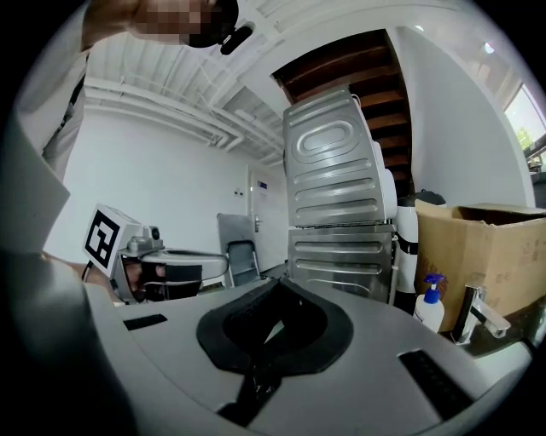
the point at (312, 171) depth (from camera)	2.0 feet
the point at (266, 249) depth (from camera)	8.2 feet
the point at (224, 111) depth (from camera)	4.1 feet
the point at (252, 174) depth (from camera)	8.0 feet
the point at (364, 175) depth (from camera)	1.6 feet
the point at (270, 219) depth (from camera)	8.8 feet
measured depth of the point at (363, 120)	1.5 feet
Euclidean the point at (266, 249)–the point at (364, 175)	7.4 feet
